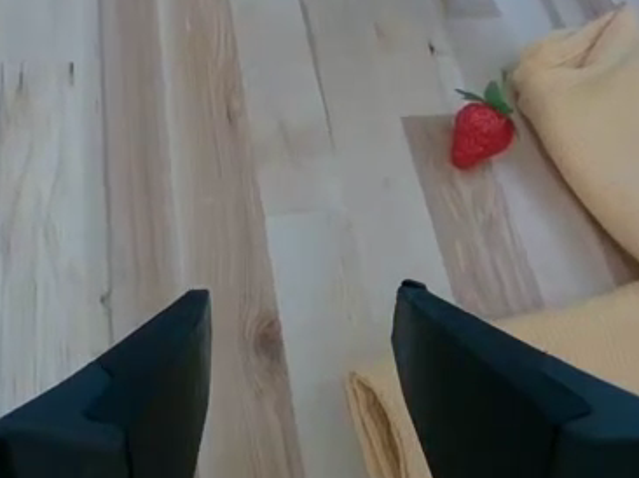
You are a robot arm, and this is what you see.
<question>In the camera image, if the gripper moves a little to the right, is it moving toward or away from the small red toy strawberry at column 482, row 122?</question>
<answer>Toward.</answer>
<question>Does a leftward nudge carry the yellow cloth at column 627, row 337 away from the centre or toward the centre of the image?</question>
<answer>Toward the centre.</answer>
